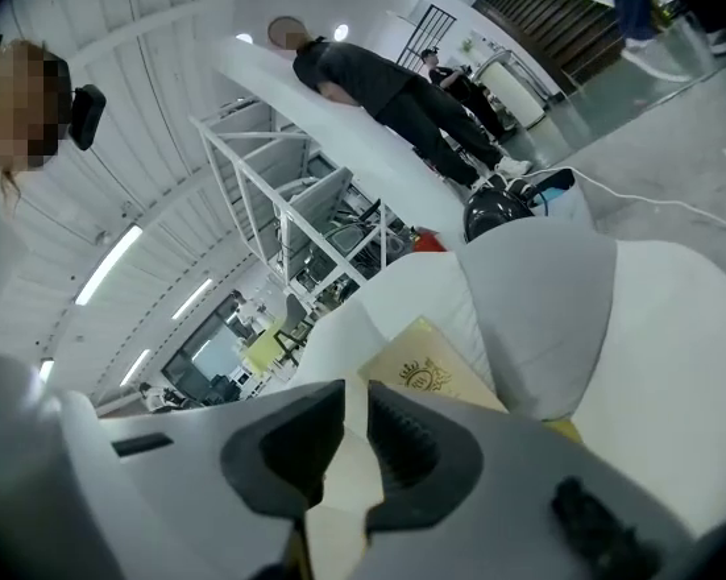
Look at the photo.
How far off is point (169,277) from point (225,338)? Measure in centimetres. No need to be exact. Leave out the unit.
240
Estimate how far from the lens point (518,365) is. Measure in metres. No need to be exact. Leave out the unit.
0.27
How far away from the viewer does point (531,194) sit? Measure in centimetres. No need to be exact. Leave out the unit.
61
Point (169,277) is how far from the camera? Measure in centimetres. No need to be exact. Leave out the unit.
302
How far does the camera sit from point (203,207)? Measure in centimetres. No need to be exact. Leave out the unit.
266
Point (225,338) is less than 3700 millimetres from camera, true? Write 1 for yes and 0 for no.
0
